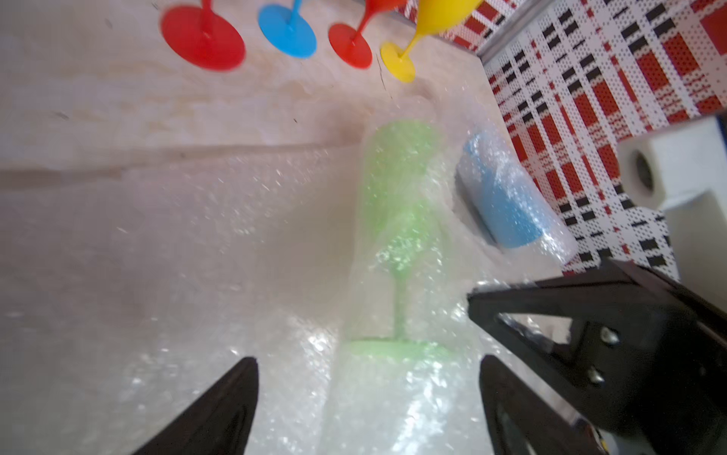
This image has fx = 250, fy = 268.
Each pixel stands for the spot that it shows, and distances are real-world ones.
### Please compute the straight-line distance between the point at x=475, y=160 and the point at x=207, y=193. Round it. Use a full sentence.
As the crow flies, the point at x=475, y=160 to the point at x=207, y=193 is 35 cm.

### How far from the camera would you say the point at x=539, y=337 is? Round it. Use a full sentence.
The estimated depth of the point at x=539, y=337 from the camera is 15 cm.

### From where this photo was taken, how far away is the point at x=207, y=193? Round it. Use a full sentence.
The point at x=207, y=193 appears at a camera distance of 23 cm.

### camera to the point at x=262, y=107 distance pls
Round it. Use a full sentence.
The distance from the camera to the point at x=262, y=107 is 28 cm.

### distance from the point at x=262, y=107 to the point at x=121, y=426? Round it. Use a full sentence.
The distance separating the point at x=262, y=107 and the point at x=121, y=426 is roughly 27 cm.

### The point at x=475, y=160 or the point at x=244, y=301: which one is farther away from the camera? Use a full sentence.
In this photo, of the point at x=475, y=160 and the point at x=244, y=301, the more distant one is the point at x=475, y=160.

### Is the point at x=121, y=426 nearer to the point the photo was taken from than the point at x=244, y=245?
yes

